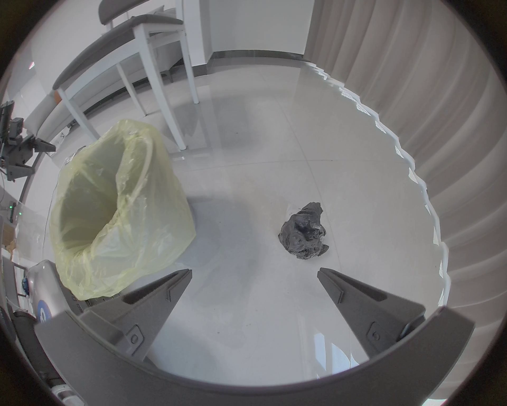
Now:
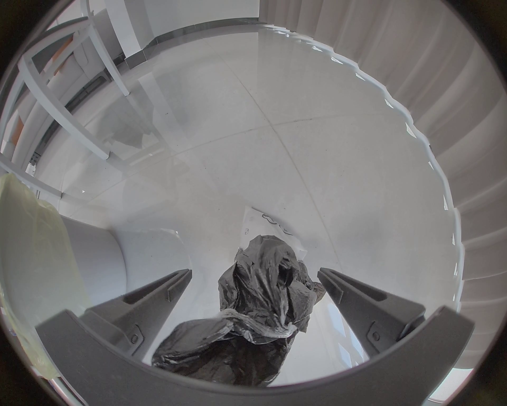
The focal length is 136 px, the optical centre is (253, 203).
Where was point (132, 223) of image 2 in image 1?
[208, 199]
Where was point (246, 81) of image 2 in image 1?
[293, 123]
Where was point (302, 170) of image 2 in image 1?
[322, 191]
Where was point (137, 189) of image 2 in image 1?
[215, 178]
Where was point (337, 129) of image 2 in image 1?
[348, 170]
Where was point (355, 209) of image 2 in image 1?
[351, 220]
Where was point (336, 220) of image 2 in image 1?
[337, 224]
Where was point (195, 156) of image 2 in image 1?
[259, 169]
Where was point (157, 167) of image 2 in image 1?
[231, 168]
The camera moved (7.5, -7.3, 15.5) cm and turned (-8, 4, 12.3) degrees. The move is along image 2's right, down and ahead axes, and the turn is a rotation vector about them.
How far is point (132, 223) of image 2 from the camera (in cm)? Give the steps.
Same point in image 1: (208, 199)
Lens distortion: too large to triangulate
Estimated depth ≈ 21.3 cm
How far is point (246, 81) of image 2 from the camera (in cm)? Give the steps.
Same point in image 1: (293, 123)
Lens distortion: too large to triangulate
Estimated depth ≈ 33.5 cm
